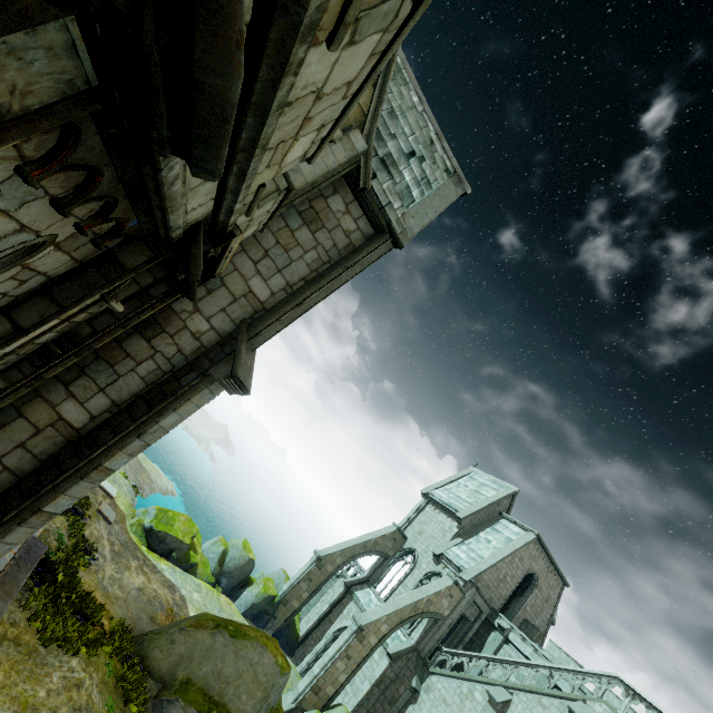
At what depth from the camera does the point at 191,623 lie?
14.5 metres

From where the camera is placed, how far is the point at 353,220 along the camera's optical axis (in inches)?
376

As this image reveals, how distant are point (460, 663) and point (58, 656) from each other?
23.3 meters

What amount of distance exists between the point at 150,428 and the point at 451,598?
77.3ft

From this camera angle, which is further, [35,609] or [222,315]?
[35,609]

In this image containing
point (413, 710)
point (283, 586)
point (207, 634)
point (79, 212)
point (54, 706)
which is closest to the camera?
point (79, 212)

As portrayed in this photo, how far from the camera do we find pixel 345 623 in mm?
25625

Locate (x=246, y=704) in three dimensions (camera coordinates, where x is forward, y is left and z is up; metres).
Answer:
(13.05, 4.02, -12.74)

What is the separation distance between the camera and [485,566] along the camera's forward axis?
24406 millimetres

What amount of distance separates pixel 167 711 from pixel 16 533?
9855 mm

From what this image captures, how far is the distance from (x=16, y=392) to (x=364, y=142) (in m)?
9.15

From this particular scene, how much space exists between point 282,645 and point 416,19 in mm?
32690

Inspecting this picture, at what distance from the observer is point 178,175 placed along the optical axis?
2.52m

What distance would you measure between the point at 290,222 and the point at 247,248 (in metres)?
1.27

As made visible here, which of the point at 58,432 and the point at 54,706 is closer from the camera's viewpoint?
the point at 58,432

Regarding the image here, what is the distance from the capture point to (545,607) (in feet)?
90.3

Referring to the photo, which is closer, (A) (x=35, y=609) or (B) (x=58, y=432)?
(B) (x=58, y=432)

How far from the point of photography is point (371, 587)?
27.6m

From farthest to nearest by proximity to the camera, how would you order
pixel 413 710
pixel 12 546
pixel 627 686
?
pixel 413 710
pixel 627 686
pixel 12 546

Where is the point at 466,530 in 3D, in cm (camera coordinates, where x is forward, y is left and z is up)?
(2808, -864, -1373)

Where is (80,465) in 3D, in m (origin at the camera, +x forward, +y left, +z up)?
(6.96, 5.39, -2.12)

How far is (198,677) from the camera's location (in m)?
13.1

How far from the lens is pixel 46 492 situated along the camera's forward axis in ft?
22.3
